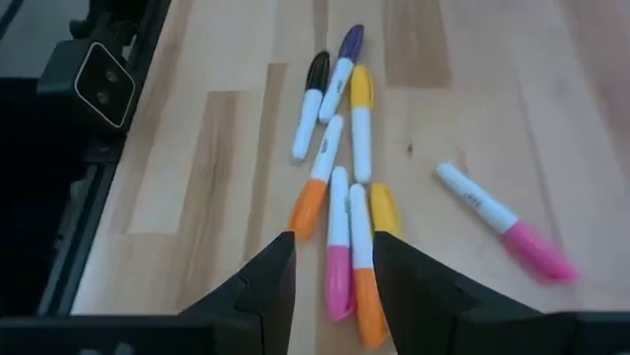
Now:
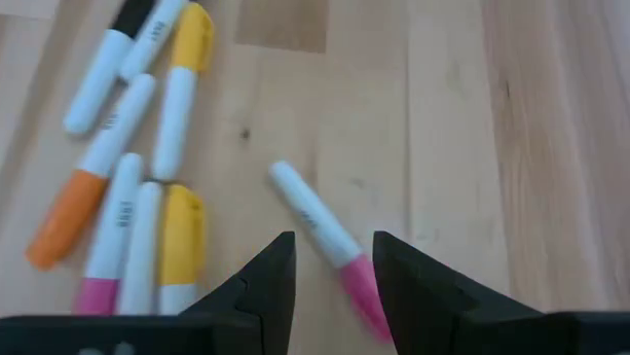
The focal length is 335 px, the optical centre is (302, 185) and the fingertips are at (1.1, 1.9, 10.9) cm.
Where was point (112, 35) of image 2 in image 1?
[311, 92]
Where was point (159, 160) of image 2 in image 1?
[359, 168]
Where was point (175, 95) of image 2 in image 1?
[360, 125]
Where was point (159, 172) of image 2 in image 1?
[360, 177]
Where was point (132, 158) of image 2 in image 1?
[340, 170]
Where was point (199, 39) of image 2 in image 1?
[366, 87]
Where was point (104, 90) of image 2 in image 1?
[311, 129]
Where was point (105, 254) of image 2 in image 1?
[338, 230]
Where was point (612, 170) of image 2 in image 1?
out of view
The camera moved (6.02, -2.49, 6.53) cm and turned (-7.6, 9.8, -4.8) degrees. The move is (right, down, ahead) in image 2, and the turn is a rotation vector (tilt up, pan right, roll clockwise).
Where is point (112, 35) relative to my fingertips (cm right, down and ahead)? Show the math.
In image 1: (311, 92)
Lens distortion: small
Without the rotation = (311, 92) rotated by (7.6, -9.8, 4.8) degrees = (263, 40)
Disparity in x = 263 - 112 = 151 px
Pixels from centre = 263 - 302 = -39 px
Depth = (focal length * move right - pixels from centre * move ahead) / disparity = (335 * 6.02 - (-39) * 6.53) / 151 = (2016.7 - (-254.67)) / 151 = 2271.37 / 151 = 15.0 cm
Right of the camera = (x - centre x) * depth / focal length = (112 - 302) * 15.0 / 335 = -8.5 cm
Down from the camera = (y - centre y) * depth / focal length = (35 - 185) * 15.0 / 335 = -6.7 cm
From the fingertips = (right, down, depth) - fingertips = (-8.5, -6.7, 15.0) - (1.1, 1.9, 10.9) = (-9.6, -8.6, 4.1) cm
Between the fingers? no
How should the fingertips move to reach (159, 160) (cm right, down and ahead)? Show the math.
In image 1: (359, 168)
Lens distortion: small
Without the rotation = (359, 168) rotated by (7.6, -9.8, 4.8) degrees = (305, 126)
Disparity in x = 305 - 159 = 146 px
Pixels from centre = 305 - 302 = 3 px
Depth = (focal length * move right - pixels from centre * move ahead) / disparity = (335 * 6.02 - 3 * 6.53) / 146 = (2016.7 - 19.59) / 146 = 1997.11 / 146 = 13.7 cm
Right of the camera = (x - centre x) * depth / focal length = (159 - 302) * 13.7 / 335 = -5.8 cm
Down from the camera = (y - centre y) * depth / focal length = (160 - 185) * 13.7 / 335 = -1.0 cm
From the fingertips = (right, down, depth) - fingertips = (-5.8, -1.0, 13.7) - (1.1, 1.9, 10.9) = (-6.9, -2.9, 2.8) cm
Between the fingers? no
